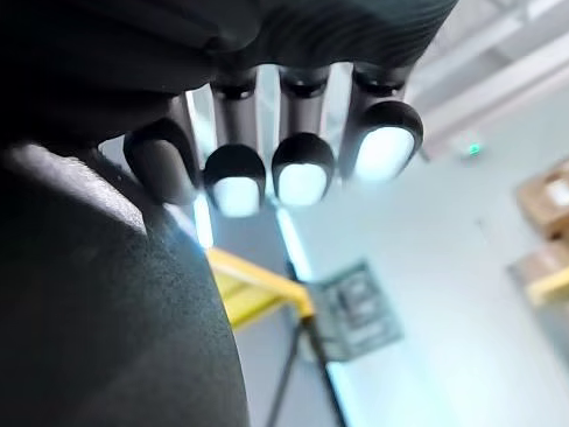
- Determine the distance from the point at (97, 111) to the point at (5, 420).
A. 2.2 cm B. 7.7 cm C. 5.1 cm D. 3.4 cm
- C. 5.1 cm
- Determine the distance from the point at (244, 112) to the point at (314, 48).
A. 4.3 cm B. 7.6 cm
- A. 4.3 cm
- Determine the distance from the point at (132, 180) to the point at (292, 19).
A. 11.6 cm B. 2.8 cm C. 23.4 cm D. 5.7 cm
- D. 5.7 cm
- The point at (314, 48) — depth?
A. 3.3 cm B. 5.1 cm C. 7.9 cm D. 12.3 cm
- C. 7.9 cm
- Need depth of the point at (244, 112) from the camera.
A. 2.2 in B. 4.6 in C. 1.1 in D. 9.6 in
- B. 4.6 in
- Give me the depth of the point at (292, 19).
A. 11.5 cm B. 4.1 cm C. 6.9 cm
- C. 6.9 cm
